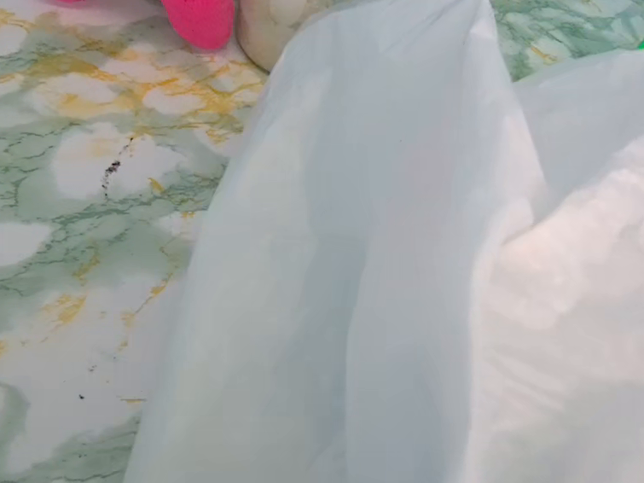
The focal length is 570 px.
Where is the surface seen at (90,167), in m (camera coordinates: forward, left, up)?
(0.307, 0.115, 0.035)

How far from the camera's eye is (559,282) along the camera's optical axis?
7.4 centimetres

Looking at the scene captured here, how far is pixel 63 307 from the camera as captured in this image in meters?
0.275

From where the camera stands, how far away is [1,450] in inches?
9.68

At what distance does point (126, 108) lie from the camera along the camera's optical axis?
327 millimetres

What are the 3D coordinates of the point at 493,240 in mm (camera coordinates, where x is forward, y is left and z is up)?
(74, -23, 0)

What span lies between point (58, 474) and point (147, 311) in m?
0.072

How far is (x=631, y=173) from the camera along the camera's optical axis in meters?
0.081

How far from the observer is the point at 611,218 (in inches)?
3.05

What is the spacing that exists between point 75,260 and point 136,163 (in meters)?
0.058

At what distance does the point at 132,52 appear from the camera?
0.343 meters

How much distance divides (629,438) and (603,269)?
2.1 centimetres

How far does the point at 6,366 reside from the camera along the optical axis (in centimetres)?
25.9

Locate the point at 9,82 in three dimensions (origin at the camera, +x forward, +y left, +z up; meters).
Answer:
(0.317, 0.158, 0.077)

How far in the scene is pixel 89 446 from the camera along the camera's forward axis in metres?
0.253
